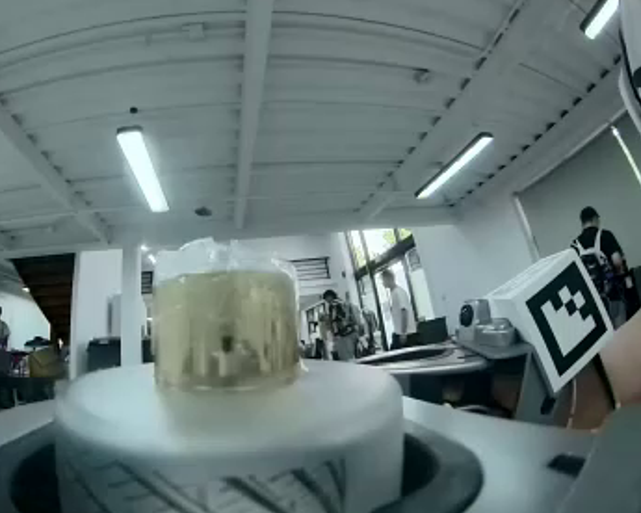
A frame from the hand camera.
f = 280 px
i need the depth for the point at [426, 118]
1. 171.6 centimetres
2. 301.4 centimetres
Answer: 2
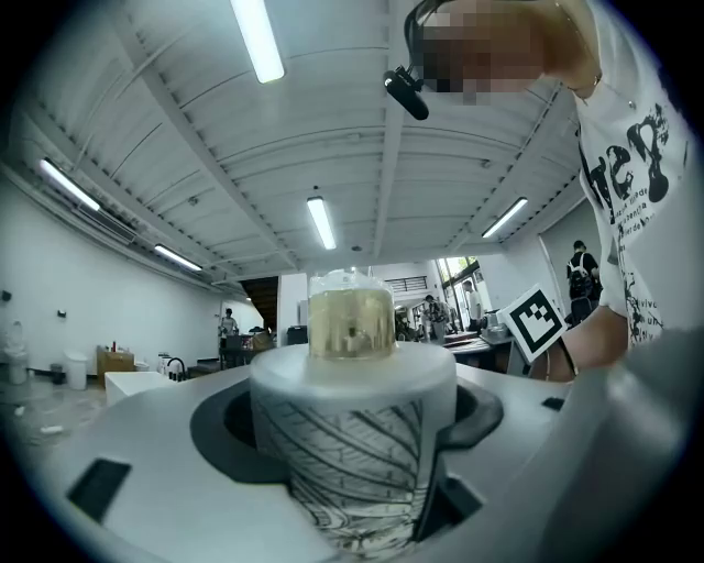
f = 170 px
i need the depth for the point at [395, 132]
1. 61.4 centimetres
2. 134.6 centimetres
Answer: 2
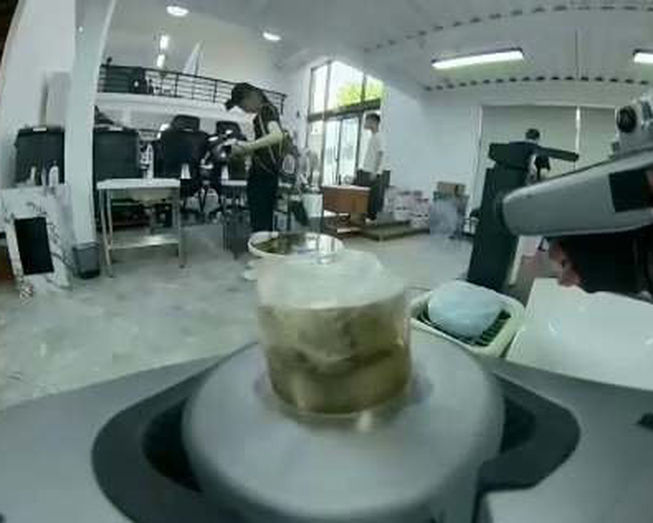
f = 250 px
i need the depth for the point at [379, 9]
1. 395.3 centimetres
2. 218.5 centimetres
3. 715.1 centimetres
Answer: 2
